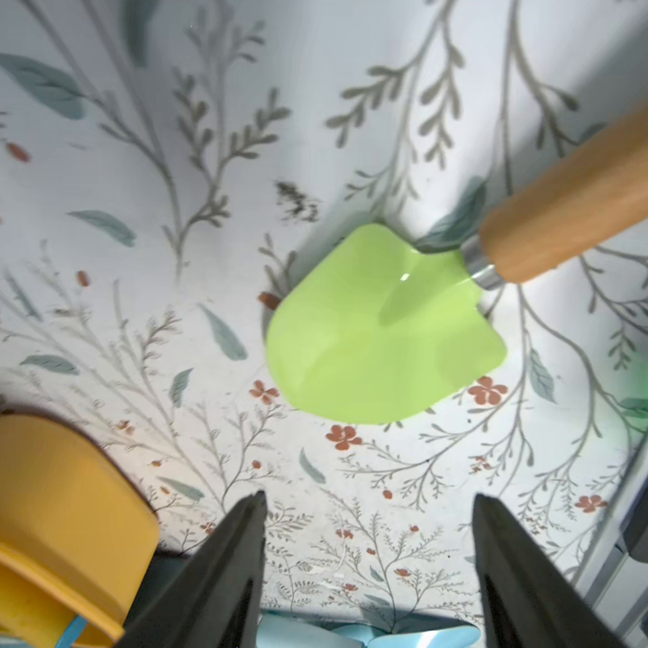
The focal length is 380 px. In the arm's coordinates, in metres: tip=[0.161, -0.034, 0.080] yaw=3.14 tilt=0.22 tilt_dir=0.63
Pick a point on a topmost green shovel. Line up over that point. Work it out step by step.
Topmost green shovel: pixel (383, 339)
Going straight down, the gripper lands at: (406, 336)
Gap right in the picture ≈ -0.009 m
Gap up in the picture ≈ -0.004 m
Picture right, in the arm's axes = (cos(yaw), sin(yaw)) = (cos(3.14), sin(3.14)) = (-1.000, 0.002)
Picture up, in the arm's axes = (-sin(yaw), cos(yaw)) = (-0.002, -1.000)
Move = gap right · picture right + gap up · picture up = -0.009 · (-1.000, 0.002) + (-0.004) · (-0.002, -1.000) = (0.009, 0.004) m
Goal = tip + move = (0.161, -0.034) + (0.009, 0.004) = (0.170, -0.030) m
Distance to move = √(0.009² + 0.004²) = 0.010 m
Lined up before moving (within 0.02 m)? 0.010 < 0.02, so yes
